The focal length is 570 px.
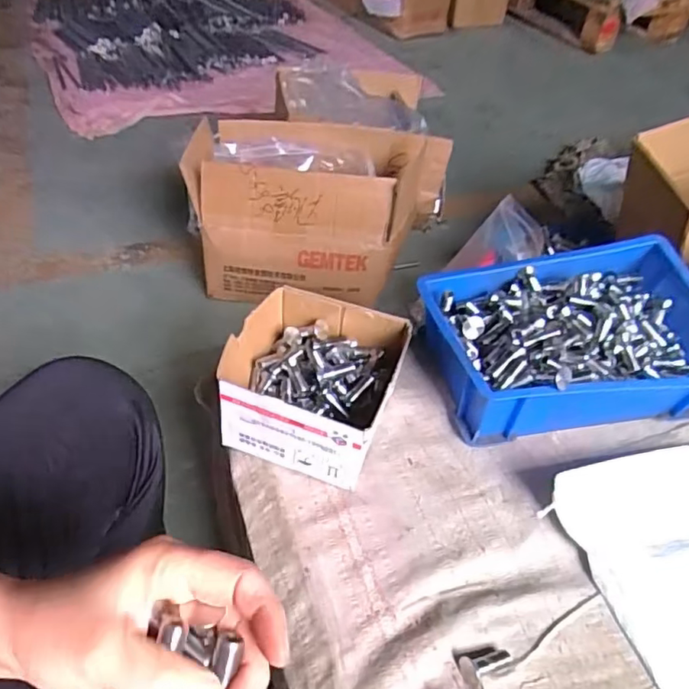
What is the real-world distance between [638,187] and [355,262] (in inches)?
19.48

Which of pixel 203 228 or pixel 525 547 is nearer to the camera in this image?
pixel 525 547

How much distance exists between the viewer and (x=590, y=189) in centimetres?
161.9

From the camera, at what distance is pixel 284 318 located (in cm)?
57.3

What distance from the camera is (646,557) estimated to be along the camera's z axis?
0.467 m

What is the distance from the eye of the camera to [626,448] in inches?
21.59

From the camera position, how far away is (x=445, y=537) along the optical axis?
46.6 centimetres

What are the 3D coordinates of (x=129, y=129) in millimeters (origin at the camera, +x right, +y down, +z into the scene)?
(-681, -665, 1849)

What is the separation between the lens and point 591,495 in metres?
0.484

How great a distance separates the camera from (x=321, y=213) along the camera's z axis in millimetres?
1074

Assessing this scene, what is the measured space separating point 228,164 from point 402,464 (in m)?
0.729

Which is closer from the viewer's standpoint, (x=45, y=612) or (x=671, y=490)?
(x=45, y=612)

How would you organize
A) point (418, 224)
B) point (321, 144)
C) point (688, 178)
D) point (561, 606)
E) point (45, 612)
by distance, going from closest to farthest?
point (45, 612) → point (561, 606) → point (688, 178) → point (321, 144) → point (418, 224)

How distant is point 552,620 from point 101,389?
1.282ft

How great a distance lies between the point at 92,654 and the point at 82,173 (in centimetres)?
163.3

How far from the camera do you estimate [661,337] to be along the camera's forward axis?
1.926 feet

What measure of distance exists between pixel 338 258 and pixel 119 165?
0.861 metres

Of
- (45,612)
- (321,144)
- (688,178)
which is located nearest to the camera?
(45,612)

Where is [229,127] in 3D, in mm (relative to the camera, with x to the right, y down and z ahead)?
(-242, -440, 1234)

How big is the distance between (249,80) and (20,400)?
1.970 m

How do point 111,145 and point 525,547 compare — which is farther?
point 111,145

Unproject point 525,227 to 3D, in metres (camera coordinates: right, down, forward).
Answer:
(0.322, -0.204, 1.111)

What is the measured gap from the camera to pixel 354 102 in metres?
1.253
